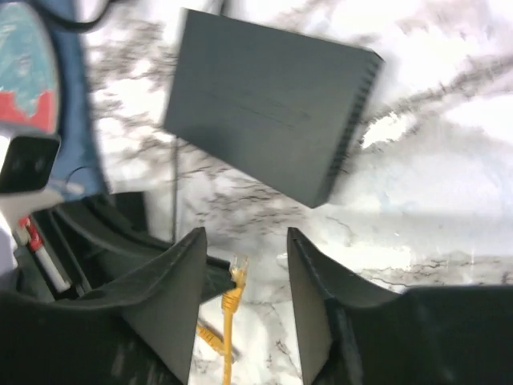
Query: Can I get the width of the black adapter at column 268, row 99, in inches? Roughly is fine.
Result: In reality, the black adapter at column 268, row 99 is 4 in wide.
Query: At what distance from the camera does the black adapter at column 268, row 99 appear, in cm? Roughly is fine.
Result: From the viewpoint of this photo, the black adapter at column 268, row 99 is 21 cm away.
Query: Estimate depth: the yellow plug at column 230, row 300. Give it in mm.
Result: The camera is separated from the yellow plug at column 230, row 300 by 211 mm.
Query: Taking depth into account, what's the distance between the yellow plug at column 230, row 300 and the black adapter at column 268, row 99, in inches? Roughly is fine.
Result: As the crow flies, the yellow plug at column 230, row 300 to the black adapter at column 268, row 99 is 5 in.
